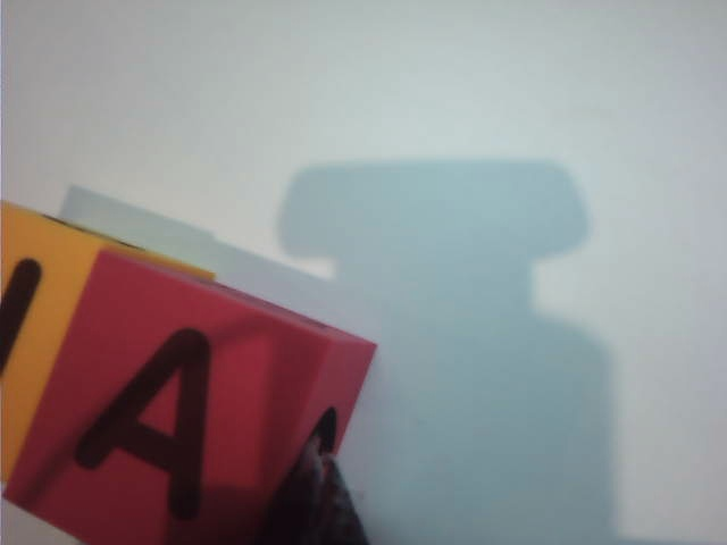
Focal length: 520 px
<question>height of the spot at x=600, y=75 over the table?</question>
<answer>0.0 cm</answer>
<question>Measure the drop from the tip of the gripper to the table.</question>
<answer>4.3 cm</answer>
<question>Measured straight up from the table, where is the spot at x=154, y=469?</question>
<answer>5.2 cm</answer>
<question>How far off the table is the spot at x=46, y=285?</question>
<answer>4.8 cm</answer>
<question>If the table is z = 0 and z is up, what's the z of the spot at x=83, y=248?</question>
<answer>4.9 cm</answer>
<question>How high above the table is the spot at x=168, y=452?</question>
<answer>5.1 cm</answer>
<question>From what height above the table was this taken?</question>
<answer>14.1 cm</answer>
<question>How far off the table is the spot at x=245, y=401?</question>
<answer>5.1 cm</answer>
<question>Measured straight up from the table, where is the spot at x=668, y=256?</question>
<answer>0.0 cm</answer>
